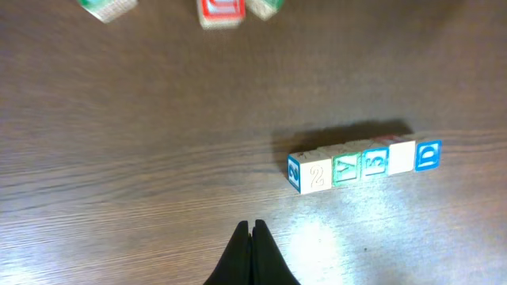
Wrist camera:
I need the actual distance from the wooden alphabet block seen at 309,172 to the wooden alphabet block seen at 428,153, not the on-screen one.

12.7 cm

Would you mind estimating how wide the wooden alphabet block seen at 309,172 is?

3.9 cm

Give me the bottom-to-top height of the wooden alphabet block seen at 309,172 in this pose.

3.1 cm

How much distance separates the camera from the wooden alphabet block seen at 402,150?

24.2 cm

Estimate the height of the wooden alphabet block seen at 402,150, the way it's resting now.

3.2 cm

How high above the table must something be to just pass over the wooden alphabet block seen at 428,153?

3.3 cm

